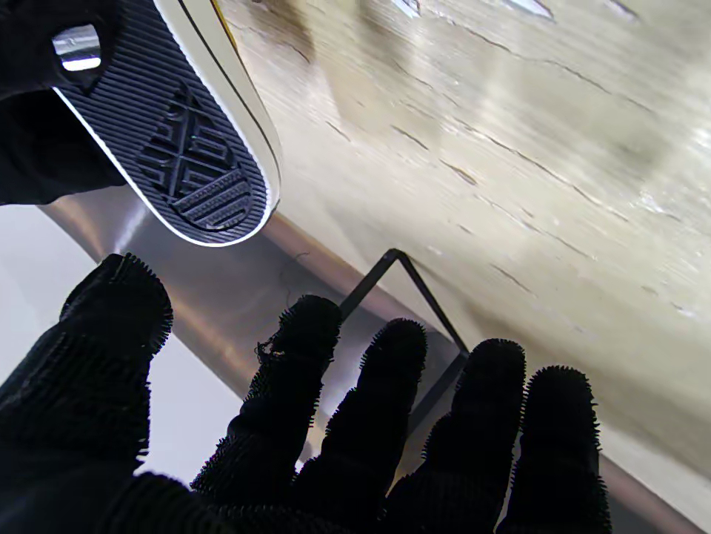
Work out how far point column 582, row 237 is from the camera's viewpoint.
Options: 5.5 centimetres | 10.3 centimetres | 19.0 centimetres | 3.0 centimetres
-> 19.0 centimetres
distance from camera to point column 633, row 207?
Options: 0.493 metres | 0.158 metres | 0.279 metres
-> 0.158 metres
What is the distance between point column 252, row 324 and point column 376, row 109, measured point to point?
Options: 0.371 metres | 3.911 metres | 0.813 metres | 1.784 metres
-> 0.371 metres
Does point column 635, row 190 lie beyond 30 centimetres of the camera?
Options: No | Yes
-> No
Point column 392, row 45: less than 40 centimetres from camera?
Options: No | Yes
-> Yes
